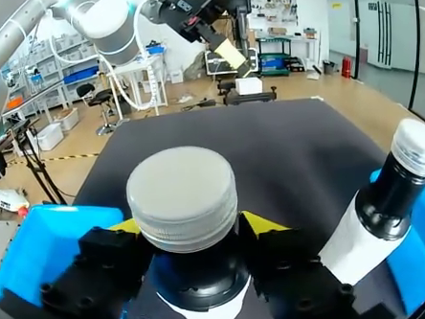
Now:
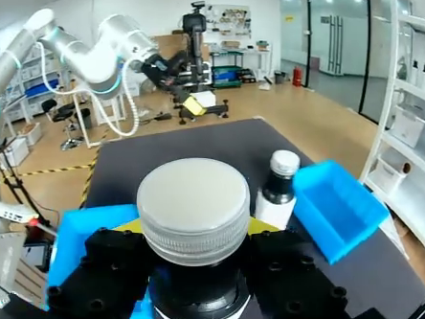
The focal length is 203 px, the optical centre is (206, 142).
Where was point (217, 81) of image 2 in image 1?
[265, 69]
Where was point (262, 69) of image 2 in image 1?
[311, 58]
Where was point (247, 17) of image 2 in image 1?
[293, 3]
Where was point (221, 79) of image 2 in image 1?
[268, 66]
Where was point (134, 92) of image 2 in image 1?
[177, 78]
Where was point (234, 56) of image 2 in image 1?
[281, 43]
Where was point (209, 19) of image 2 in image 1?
[253, 4]
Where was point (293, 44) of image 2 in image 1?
[341, 32]
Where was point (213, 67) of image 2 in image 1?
[260, 54]
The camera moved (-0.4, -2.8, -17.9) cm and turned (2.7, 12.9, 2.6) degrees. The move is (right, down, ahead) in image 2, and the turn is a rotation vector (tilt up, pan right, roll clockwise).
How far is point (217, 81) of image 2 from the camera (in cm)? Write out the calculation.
Same point in image 1: (265, 69)
Lens distortion: too large to triangulate
Depth by eye ≈ 404.1 cm
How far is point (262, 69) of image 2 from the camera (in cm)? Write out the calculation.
Same point in image 1: (311, 58)
Lens distortion: too large to triangulate
Depth by eye ≈ 470.1 cm
